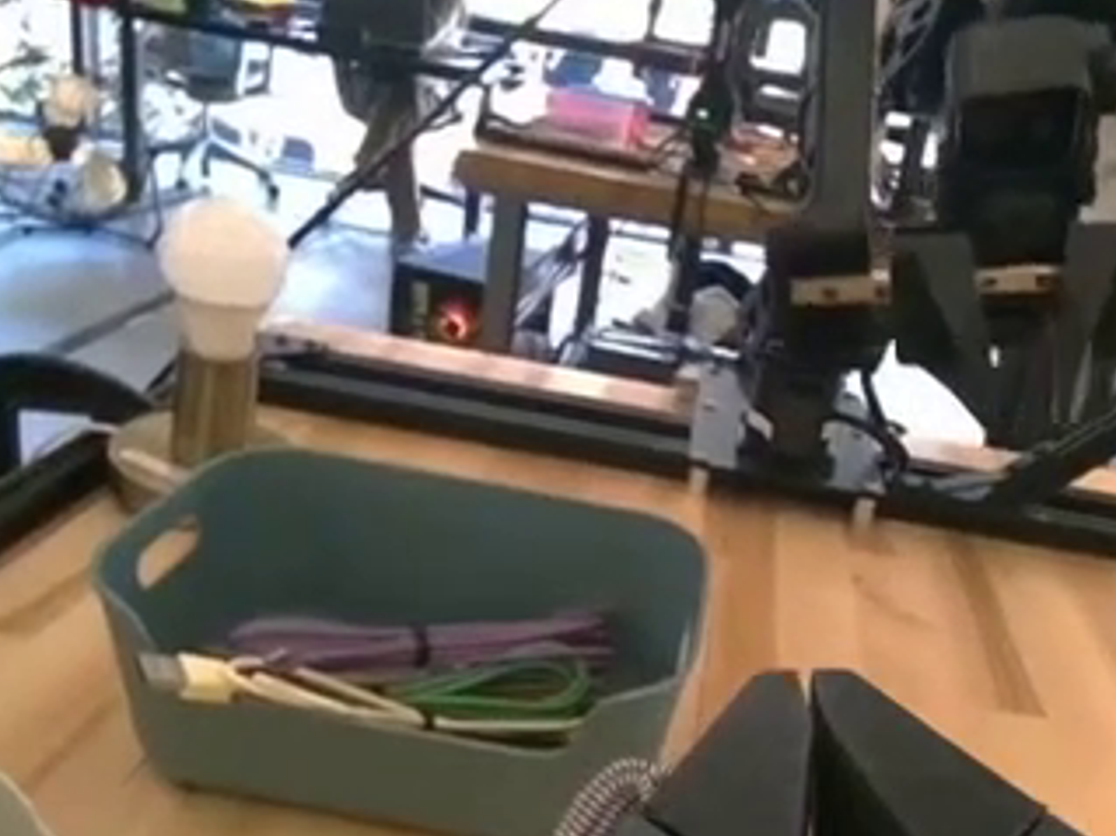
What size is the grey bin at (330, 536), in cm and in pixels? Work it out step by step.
Physical size ~ 19.9 cm
Edges: (99, 590), (676, 699)
Apparent size = sqrt((676 - 99)**2 + (699 - 590)**2) = 587 px
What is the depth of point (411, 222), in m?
3.802
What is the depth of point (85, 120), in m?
3.845
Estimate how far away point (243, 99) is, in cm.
400.3
